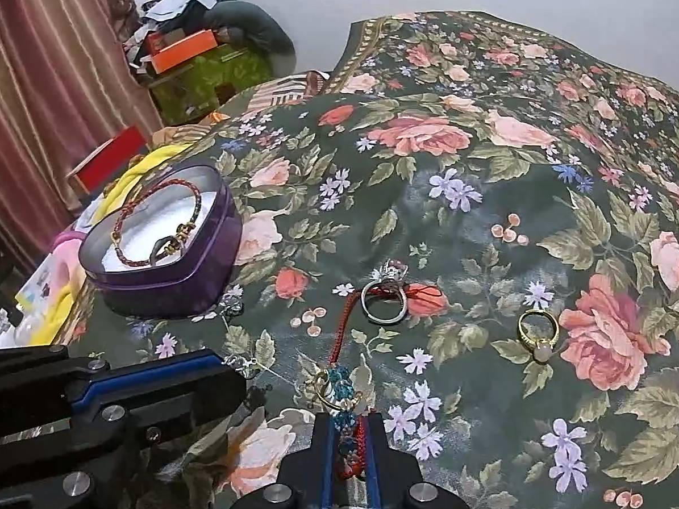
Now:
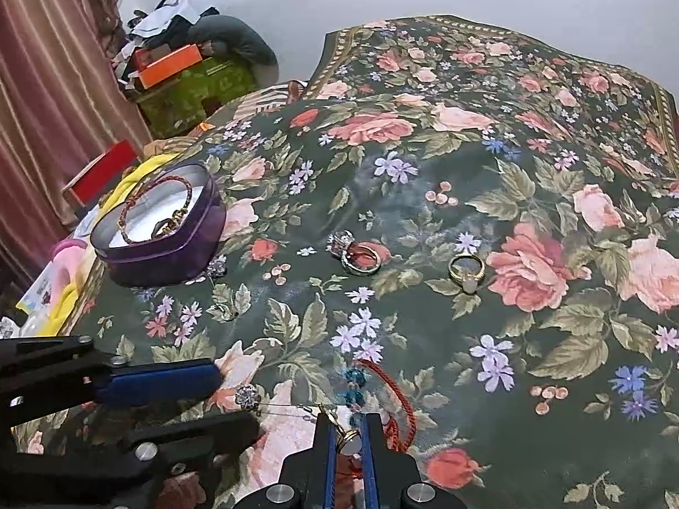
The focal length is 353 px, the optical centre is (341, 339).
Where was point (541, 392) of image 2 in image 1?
[615, 498]
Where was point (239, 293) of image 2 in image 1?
[260, 343]
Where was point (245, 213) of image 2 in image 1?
[265, 230]
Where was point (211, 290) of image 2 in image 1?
[224, 333]
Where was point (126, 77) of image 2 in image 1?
[138, 61]
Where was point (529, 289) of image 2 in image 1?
[603, 360]
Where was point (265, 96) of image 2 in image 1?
[282, 86]
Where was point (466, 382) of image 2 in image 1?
[537, 478]
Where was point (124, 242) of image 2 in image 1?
[119, 261]
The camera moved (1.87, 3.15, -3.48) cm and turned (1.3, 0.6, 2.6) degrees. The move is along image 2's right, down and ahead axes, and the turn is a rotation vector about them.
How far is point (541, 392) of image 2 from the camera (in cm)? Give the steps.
Match in image 1: (615, 498)
Lens distortion: too large to triangulate
Estimated depth: about 11.8 cm
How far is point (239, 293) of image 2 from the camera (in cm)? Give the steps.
Match in image 1: (260, 343)
Lens distortion: small
Without the rotation = (260, 343) rotated by (-1.3, -0.6, -2.6) degrees = (256, 355)
Parallax in y = 355 - 293 = 62 px
Pixels from centre = 355 - 339 = 16 px
Depth = (focal length * move down - pixels from centre * move ahead) / parallax = (353 * 3.15 - 16 * (-3.48)) / 62 = (1111.95 - (-55.68)) / 62 = 1167.63 / 62 = 18.8 cm
